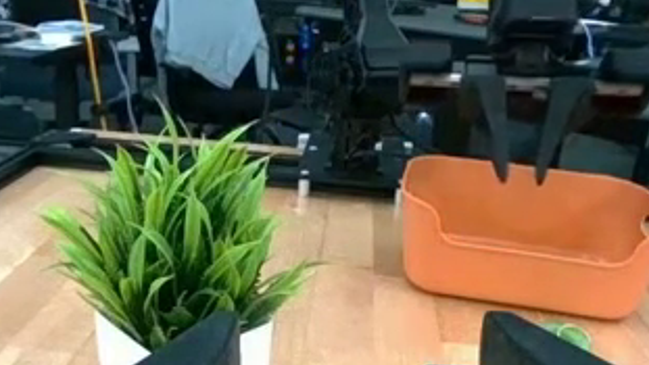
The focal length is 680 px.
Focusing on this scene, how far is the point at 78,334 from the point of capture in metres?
0.438

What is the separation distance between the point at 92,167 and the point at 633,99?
564 millimetres

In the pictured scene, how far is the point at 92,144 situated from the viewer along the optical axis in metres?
0.800

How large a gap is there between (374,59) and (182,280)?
1.453 feet

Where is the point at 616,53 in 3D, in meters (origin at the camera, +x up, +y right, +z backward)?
(0.092, 0.209, -0.496)

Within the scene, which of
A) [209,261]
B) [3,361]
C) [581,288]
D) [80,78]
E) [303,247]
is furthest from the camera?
[80,78]

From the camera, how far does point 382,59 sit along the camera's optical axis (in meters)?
0.694

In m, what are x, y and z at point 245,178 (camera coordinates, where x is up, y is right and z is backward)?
(0.002, -0.039, -0.333)

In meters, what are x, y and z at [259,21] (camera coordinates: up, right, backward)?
(0.366, -0.150, -1.574)

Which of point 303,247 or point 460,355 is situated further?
point 303,247

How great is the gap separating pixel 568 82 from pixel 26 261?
439 millimetres

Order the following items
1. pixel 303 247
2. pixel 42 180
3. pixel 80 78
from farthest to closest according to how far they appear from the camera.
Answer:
1. pixel 80 78
2. pixel 42 180
3. pixel 303 247

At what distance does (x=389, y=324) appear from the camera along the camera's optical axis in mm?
485

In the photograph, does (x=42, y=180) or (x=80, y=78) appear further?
(x=80, y=78)

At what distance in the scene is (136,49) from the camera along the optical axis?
1403mm

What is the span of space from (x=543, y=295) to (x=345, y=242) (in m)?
0.188

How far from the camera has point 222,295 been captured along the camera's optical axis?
0.978 feet

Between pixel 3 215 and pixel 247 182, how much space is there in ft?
1.278

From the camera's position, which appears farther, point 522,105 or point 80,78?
point 80,78

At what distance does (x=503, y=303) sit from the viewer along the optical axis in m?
0.525

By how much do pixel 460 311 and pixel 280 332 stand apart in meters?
0.144

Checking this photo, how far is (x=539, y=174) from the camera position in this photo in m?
0.495

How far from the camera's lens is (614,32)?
0.515m
